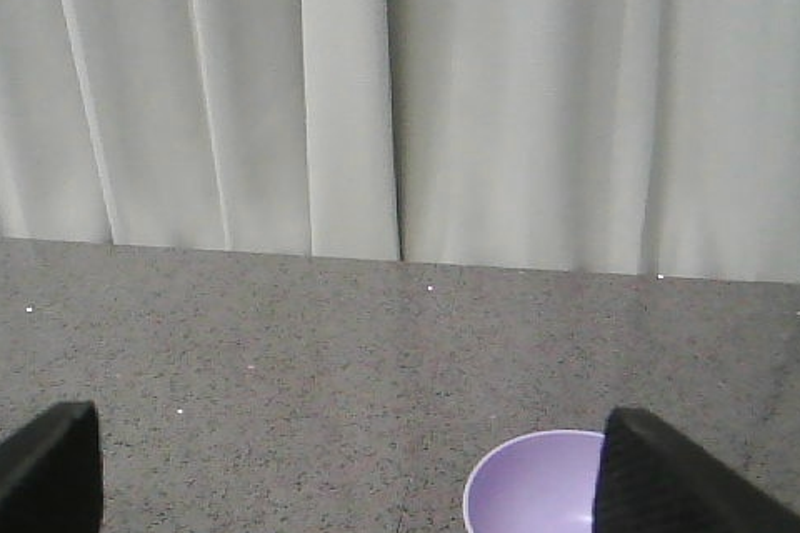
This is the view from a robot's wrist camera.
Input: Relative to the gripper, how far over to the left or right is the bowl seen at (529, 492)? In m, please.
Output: Right: 0.11 m
